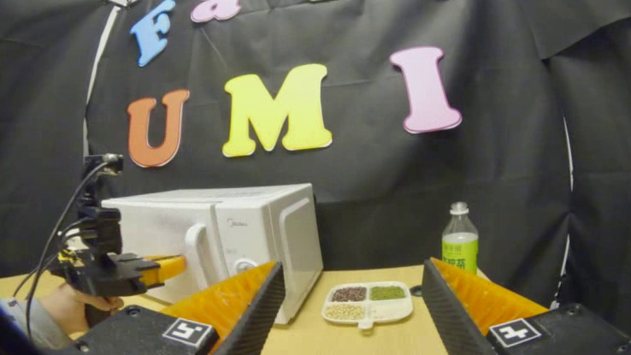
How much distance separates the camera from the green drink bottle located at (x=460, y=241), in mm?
379
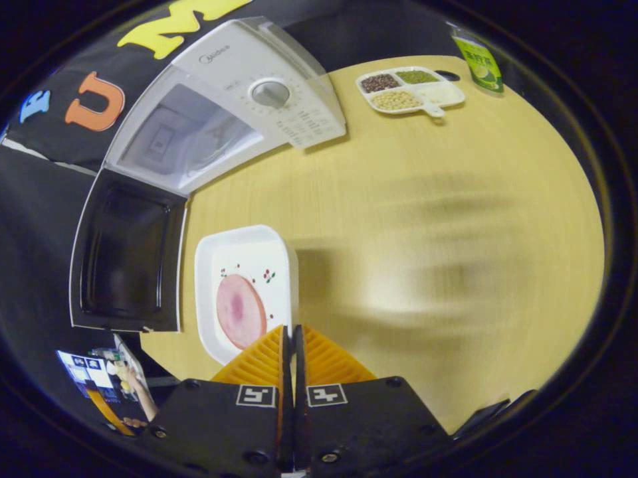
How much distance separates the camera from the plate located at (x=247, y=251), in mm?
205
